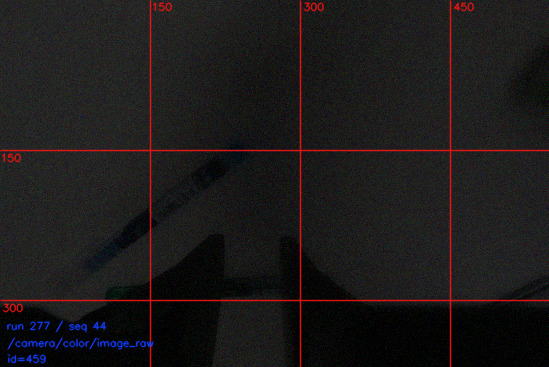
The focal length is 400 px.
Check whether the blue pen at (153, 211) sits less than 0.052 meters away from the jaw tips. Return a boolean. False
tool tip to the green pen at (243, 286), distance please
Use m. 0.097
